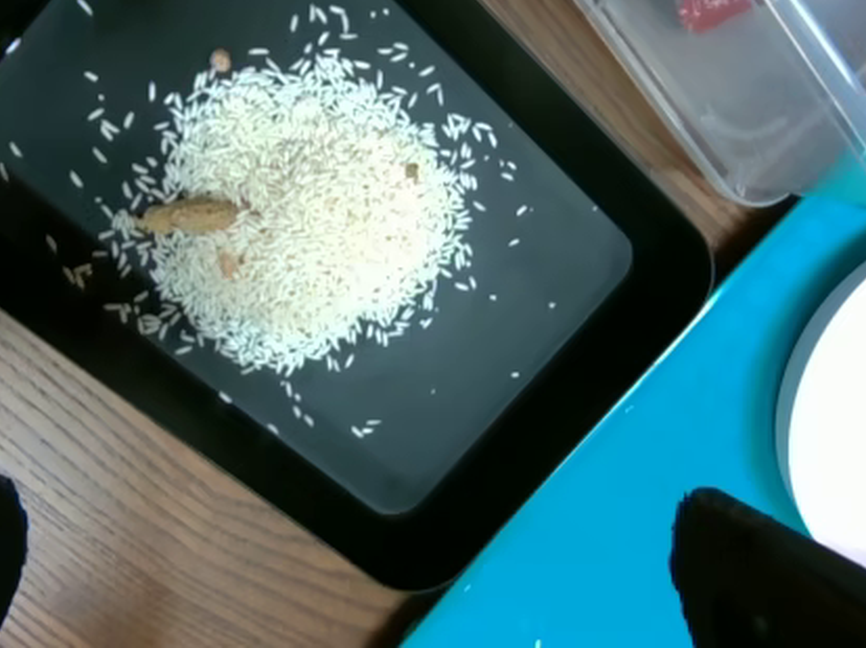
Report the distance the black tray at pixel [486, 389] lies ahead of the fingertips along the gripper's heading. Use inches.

About 6.9 in, forward only.

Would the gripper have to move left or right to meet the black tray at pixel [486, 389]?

Right.

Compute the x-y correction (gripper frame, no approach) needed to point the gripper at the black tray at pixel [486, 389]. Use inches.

Move 2.4 in to the right and 4.2 in down.

